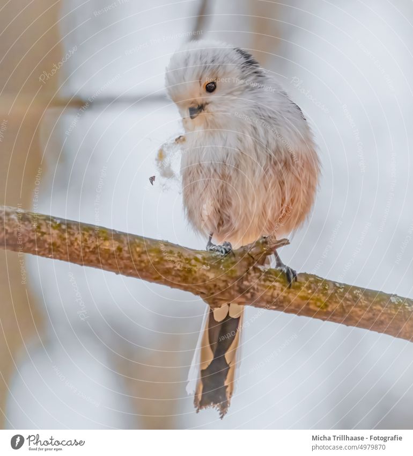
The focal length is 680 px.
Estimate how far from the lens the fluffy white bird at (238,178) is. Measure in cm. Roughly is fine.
22 cm

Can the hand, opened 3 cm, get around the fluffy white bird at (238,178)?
nope

